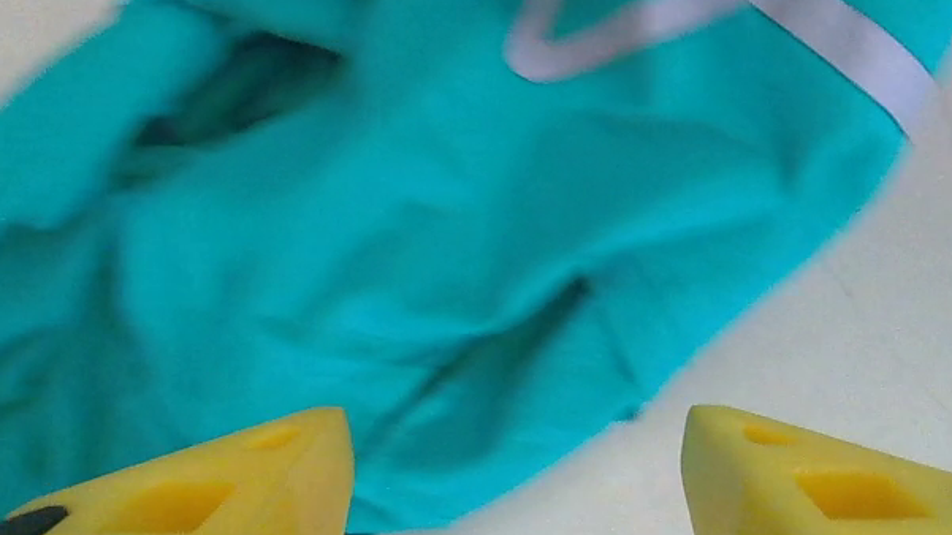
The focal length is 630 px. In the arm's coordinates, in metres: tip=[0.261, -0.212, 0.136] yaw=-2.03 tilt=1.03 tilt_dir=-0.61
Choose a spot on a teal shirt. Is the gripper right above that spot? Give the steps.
Teal shirt: pixel (452, 135)
Where the gripper would land: (435, 512)
Error right in the image: about -0.007 m (measured in the arm's xy plane; from this camera angle, the point appears right of the landing spot)
Error up in the image: about 0.087 m
Image right, in the arm's axes = (cos(yaw), sin(yaw)) = (cos(-2.03), sin(-2.03)) = (-0.443, -0.896)
Image up, in the arm's axes = (-sin(yaw), cos(yaw)) = (0.896, -0.443)
Move = error right * image right + error up * image up = -0.007 * (-0.443, -0.896) + 0.087 * (0.896, -0.443) = (0.081, -0.032) m
Target = tip + move = (0.261, -0.212) + (0.081, -0.032) = (0.342, -0.244) m
Length of the move = sqrt(0.081^2 + (-0.032)^2) = 0.087 m
Lined up (within 0.02 m)? 0.087 >= 0.02, so no
